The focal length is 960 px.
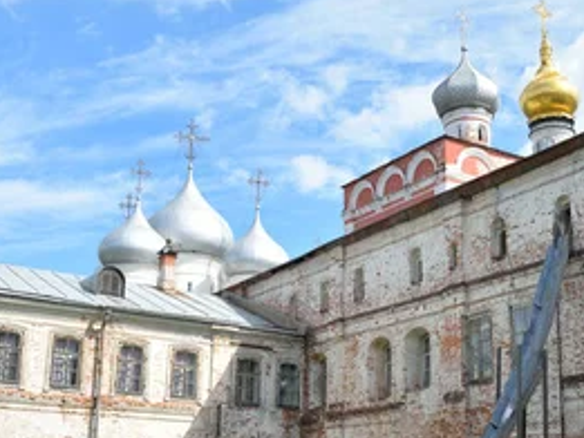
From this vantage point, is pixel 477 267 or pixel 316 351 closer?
pixel 477 267

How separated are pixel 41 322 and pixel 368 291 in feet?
27.5

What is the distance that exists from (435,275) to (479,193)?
7.43 feet

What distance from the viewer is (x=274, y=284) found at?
29393mm

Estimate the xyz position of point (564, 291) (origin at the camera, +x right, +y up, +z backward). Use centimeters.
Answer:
(526, -141, -1877)

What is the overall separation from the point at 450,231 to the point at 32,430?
11154 mm

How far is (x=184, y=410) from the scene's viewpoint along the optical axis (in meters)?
25.4

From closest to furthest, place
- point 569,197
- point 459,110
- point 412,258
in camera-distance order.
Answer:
point 569,197
point 412,258
point 459,110

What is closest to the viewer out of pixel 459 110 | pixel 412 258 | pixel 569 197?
pixel 569 197

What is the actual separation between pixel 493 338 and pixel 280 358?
8316 mm

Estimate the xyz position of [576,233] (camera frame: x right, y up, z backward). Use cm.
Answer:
(547, -29, -1881)

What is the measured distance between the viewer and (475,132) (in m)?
34.0

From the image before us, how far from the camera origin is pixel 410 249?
23.6 meters

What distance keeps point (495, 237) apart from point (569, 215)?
7.19ft

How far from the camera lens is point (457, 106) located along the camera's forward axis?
34.1m

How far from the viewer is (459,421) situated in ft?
68.1

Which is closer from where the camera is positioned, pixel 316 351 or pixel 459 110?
pixel 316 351

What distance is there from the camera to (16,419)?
23054 millimetres

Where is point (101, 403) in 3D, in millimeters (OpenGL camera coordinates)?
(-4849, -4710, -24228)

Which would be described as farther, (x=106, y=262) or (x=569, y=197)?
(x=106, y=262)

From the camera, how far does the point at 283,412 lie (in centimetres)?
2680

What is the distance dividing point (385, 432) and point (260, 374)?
4.91 metres

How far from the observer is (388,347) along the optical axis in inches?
954
